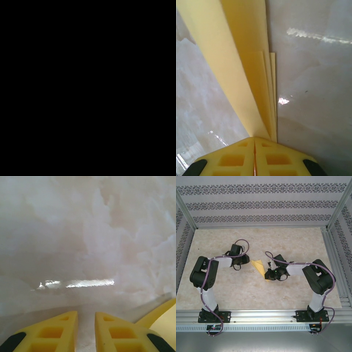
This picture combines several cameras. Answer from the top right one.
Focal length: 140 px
The camera sees the glossy marbled table at <321, 95> at a depth of 60 mm.
The camera is separated from point <299, 168> by 57 mm.
Measured from the camera, point <180, 141> is 196 mm away.
The estimated depth of point <180, 87> from the camera is 148 mm.
